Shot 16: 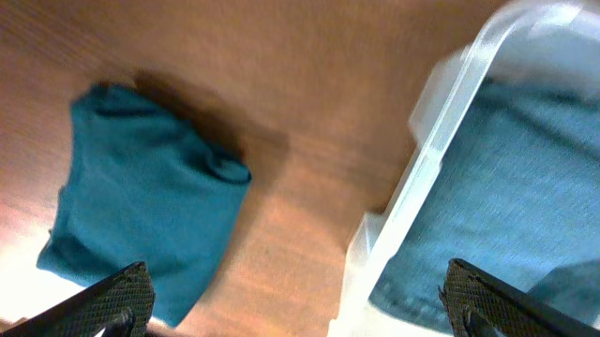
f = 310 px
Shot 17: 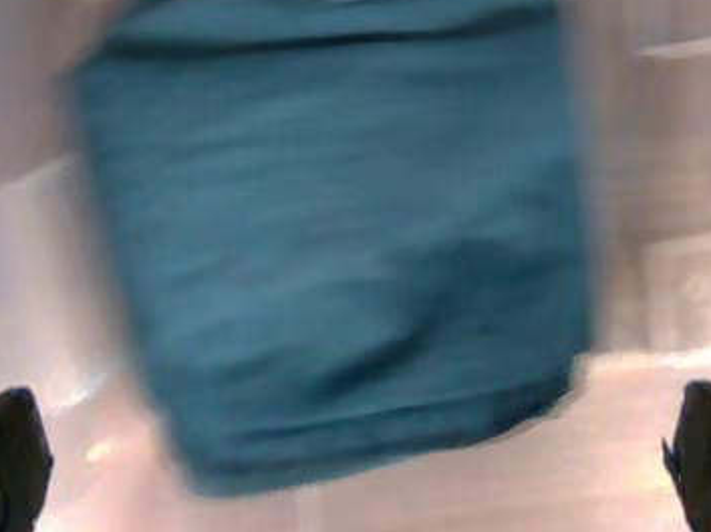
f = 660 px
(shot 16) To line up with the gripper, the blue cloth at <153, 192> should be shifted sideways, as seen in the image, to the right.
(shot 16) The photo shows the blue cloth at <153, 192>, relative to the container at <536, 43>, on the left.
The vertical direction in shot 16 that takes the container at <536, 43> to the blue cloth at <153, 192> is down.
